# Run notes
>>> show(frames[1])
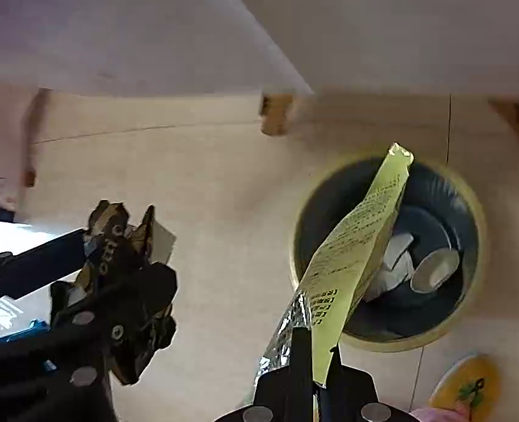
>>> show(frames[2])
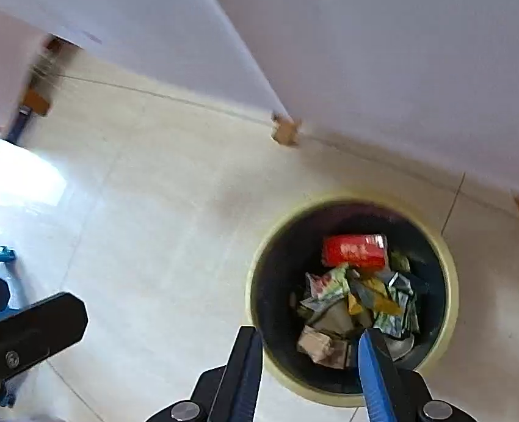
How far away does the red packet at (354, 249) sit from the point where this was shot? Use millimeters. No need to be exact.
495
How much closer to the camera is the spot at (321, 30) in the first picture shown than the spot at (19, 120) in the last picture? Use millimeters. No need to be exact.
1122
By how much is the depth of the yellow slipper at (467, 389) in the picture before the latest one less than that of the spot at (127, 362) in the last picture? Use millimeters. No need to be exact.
252
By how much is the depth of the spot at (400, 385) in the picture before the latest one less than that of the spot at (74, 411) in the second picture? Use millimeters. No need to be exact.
207
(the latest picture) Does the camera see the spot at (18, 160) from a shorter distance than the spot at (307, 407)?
No.
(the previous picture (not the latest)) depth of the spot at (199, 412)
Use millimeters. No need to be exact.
786
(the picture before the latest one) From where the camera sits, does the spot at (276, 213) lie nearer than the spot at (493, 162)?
No.
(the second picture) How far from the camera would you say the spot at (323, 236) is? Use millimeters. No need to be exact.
521
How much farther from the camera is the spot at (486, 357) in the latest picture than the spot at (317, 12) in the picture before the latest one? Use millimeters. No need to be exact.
373
